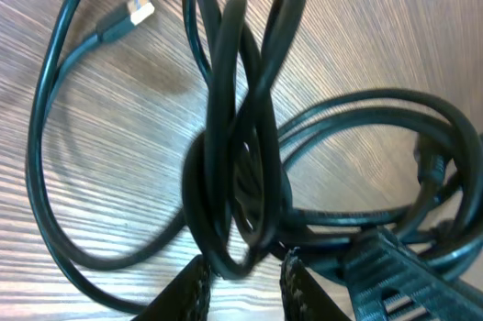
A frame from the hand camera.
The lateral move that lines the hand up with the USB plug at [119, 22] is 70 millimetres to the left.
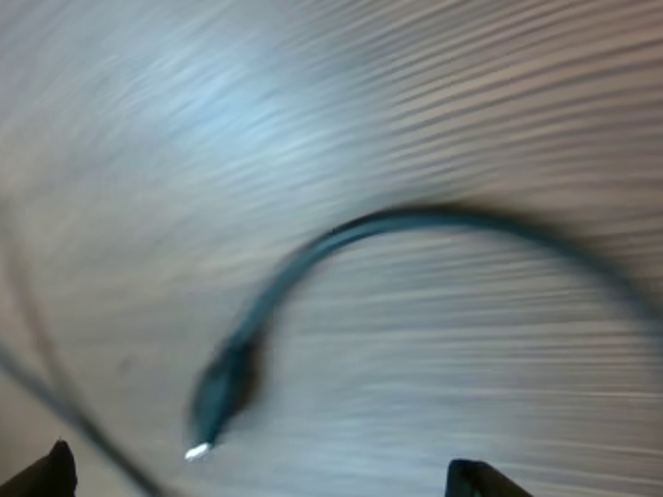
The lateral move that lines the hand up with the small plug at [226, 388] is 15 millimetres to the left.
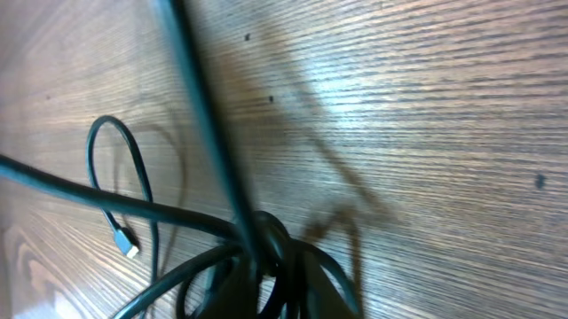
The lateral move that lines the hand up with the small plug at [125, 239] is 139 millimetres to the left.
